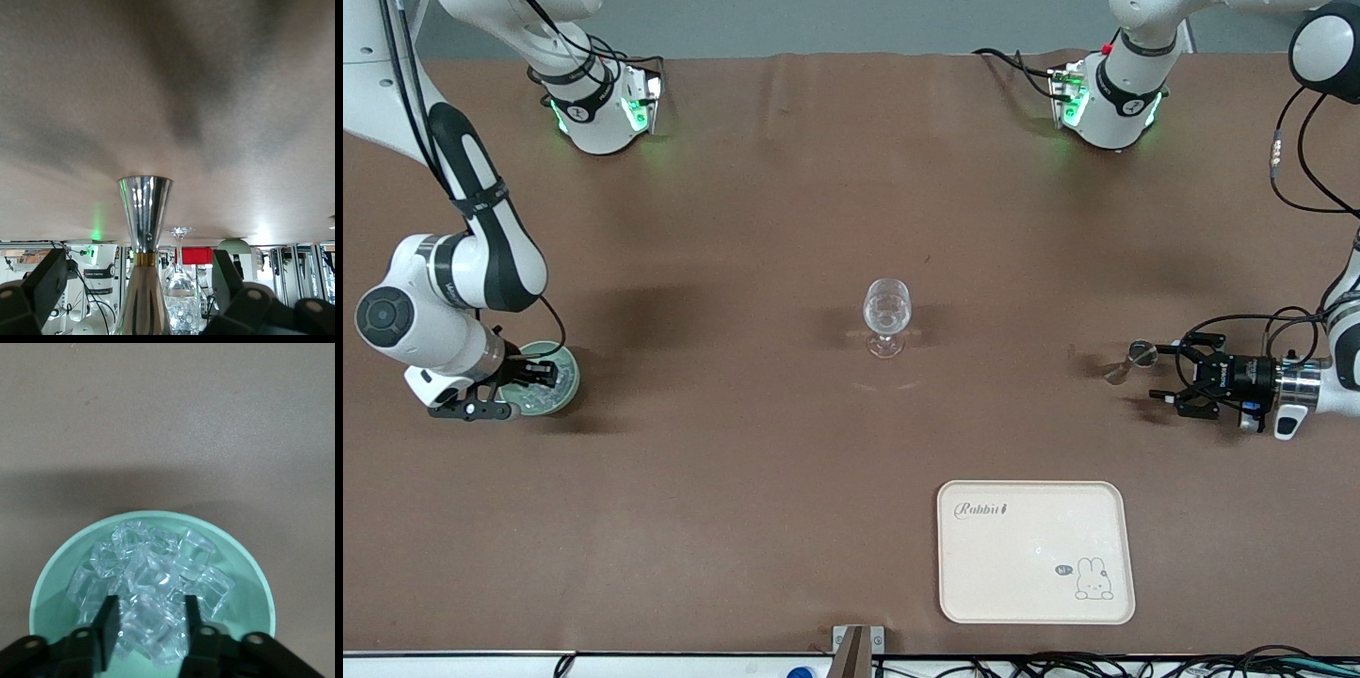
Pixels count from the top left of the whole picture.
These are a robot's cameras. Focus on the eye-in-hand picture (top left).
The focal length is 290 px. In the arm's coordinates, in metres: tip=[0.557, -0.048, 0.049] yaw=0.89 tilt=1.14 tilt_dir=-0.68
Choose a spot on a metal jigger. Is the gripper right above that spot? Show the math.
Metal jigger: pixel (143, 239)
Going straight down, the gripper lands at: (138, 177)
Offset right in the picture ≈ 0.002 m
Offset up in the picture ≈ -0.020 m
Picture right, in the arm's axes = (cos(yaw), sin(yaw)) = (cos(0.89), sin(0.89)) = (0.629, 0.777)
Picture up, in the arm's axes = (-sin(yaw), cos(yaw)) = (-0.777, 0.629)
Move = offset right × picture right + offset up × picture up = 0.002 × (0.629, 0.777) + (-0.020) × (-0.777, 0.629) = (0.017, -0.011) m
New position = tip + move = (0.557, -0.048) + (0.017, -0.011) = (0.574, -0.059) m
Length of the move = √(0.017² + (-0.011)²) = 0.02025 m
Lined up (within 0.02 m)? 0.02025 ≥ 0.02, so no
